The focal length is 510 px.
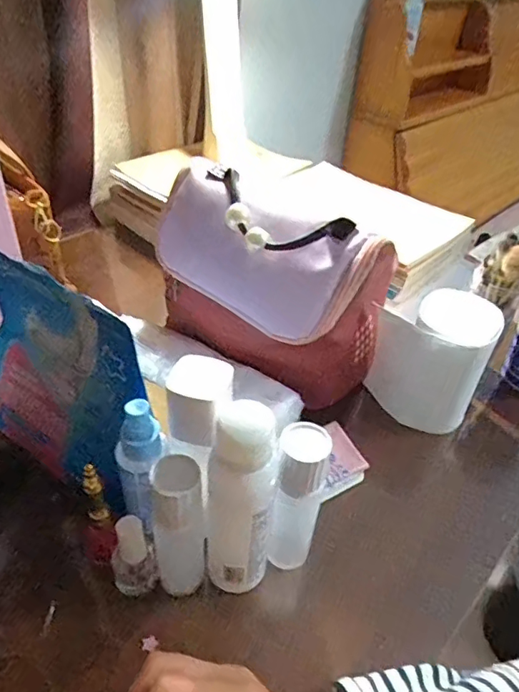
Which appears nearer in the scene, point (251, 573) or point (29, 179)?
point (251, 573)

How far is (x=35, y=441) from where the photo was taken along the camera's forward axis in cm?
45.6

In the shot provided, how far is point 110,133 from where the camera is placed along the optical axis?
0.785m

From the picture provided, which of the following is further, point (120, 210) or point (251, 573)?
point (120, 210)

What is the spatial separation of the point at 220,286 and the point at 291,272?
3.01 inches

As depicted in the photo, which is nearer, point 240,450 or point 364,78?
point 240,450

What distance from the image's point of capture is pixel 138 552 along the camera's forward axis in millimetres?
367

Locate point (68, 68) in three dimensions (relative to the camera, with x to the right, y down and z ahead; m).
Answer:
(-0.251, -0.365, 0.677)

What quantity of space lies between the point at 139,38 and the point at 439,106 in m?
0.582

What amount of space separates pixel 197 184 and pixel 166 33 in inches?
15.11

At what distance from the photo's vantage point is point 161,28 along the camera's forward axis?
75.3cm

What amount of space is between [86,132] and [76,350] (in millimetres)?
484

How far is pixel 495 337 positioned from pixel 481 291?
3.09 inches

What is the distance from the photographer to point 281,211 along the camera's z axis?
1.024 m

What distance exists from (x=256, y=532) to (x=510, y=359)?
0.395 meters

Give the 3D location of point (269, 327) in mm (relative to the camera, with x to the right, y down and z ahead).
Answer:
(10, -18, 485)

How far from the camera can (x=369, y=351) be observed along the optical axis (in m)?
0.551

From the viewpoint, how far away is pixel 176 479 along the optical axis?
1.044ft

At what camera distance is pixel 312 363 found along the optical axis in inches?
20.46

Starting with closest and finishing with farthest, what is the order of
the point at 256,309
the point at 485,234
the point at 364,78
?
1. the point at 256,309
2. the point at 364,78
3. the point at 485,234

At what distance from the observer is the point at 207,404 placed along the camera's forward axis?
32.8 centimetres

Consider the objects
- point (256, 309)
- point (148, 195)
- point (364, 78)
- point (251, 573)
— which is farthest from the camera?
point (364, 78)

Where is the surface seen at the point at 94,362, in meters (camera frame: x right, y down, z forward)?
(-0.124, 0.013, 0.387)
